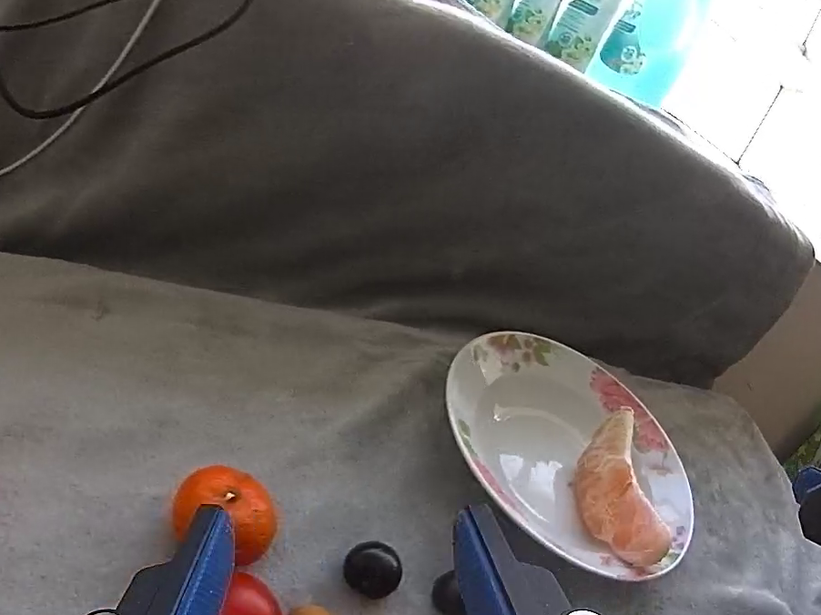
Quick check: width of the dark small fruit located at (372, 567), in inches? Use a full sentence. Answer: From the image, the width of the dark small fruit located at (372, 567) is estimated at 0.9 in.
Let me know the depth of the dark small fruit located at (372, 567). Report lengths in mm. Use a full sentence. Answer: The z-distance from the camera to the dark small fruit located at (372, 567) is 214 mm.
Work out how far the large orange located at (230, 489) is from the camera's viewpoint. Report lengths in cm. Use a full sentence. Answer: In camera coordinates, the large orange located at (230, 489) has a depth of 20.0 cm.
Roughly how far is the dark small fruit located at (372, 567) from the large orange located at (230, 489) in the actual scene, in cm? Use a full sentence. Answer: The large orange located at (230, 489) lies at a distance from the dark small fruit located at (372, 567) of about 6.5 cm.
